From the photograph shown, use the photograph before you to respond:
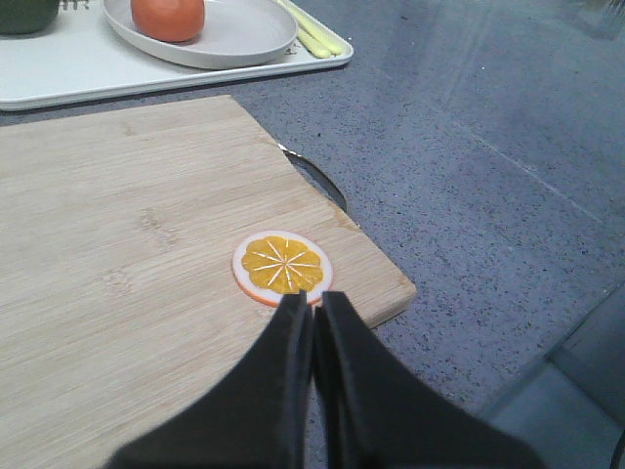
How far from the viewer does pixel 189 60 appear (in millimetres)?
440

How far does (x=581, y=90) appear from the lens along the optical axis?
2.061 feet

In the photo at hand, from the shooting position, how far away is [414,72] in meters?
0.565

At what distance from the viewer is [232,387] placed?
7.6 centimetres

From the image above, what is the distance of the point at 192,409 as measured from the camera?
7.0 cm

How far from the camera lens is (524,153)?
471mm

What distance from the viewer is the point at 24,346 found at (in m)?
0.222

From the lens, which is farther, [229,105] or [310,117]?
[310,117]

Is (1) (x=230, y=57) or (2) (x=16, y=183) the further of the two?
(1) (x=230, y=57)

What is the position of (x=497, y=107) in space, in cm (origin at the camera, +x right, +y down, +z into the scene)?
(20.6, -11.7, 53.9)

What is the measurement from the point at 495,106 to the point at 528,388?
351 mm

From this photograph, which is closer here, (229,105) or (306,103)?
(229,105)

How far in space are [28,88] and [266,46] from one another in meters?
0.243

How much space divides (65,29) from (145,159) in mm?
229

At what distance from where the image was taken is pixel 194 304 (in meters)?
0.256

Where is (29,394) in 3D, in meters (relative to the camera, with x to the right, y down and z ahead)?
(-0.122, 0.078, 0.208)

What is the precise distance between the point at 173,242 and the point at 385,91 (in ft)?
1.043

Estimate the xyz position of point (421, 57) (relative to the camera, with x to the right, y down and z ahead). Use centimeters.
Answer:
(13.6, -19.6, 60.5)

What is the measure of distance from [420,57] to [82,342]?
1.692ft

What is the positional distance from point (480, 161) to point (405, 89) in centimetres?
13.4

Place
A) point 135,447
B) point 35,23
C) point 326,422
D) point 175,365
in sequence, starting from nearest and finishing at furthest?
point 135,447, point 326,422, point 175,365, point 35,23

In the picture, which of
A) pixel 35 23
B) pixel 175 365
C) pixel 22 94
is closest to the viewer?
pixel 175 365

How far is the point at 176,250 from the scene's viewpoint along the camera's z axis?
0.917 ft
